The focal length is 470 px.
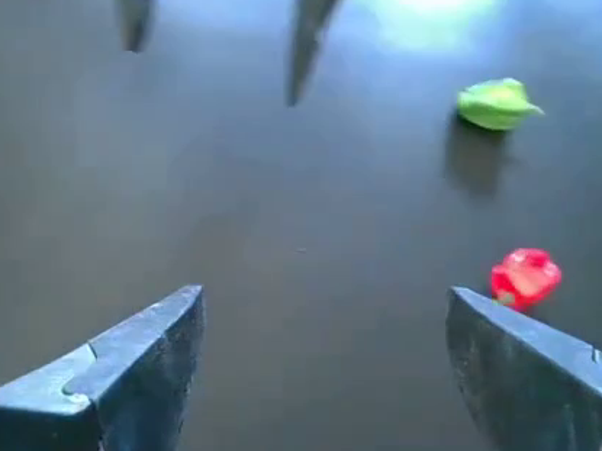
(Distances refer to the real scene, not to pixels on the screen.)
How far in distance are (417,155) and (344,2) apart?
0.124 meters

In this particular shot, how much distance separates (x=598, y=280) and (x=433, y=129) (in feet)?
0.402

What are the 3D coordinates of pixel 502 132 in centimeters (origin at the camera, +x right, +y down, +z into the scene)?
(12.3, -5.7, 28.9)

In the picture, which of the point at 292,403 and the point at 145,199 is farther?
the point at 145,199

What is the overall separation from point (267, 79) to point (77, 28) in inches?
4.70

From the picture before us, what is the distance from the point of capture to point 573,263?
26.0 cm

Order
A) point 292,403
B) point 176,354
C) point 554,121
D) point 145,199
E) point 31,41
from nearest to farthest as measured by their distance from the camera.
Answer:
point 176,354, point 292,403, point 145,199, point 31,41, point 554,121

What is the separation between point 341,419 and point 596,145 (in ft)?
0.758

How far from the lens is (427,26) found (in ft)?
1.039

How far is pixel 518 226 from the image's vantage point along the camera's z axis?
0.867ft

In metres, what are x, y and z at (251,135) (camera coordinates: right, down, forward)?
(-0.028, -0.051, 0.264)

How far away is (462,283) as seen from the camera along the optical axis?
246 mm

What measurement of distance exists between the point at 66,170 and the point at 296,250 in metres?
0.127

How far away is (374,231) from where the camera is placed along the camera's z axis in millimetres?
251

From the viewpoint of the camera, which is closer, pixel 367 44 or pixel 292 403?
pixel 292 403

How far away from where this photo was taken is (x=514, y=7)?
336 mm

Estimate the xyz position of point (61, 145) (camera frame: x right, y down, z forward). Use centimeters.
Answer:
(-12.8, -4.3, 24.6)

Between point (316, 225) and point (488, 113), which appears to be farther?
point (488, 113)

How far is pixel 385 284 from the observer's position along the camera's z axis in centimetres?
24.0

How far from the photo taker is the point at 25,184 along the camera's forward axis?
0.235m

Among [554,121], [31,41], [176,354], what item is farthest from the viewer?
[554,121]

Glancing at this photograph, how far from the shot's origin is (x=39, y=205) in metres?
0.232

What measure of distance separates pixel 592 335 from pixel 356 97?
182 mm
